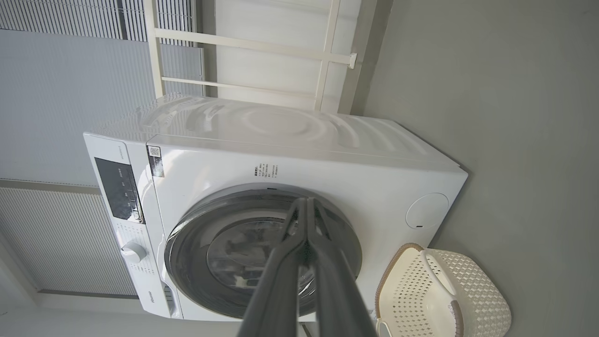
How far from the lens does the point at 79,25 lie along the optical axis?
0.779m

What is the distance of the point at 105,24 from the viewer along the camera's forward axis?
2.524 feet

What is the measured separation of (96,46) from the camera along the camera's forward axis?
0.806 metres

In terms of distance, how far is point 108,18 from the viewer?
764 mm

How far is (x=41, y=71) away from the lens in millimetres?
838
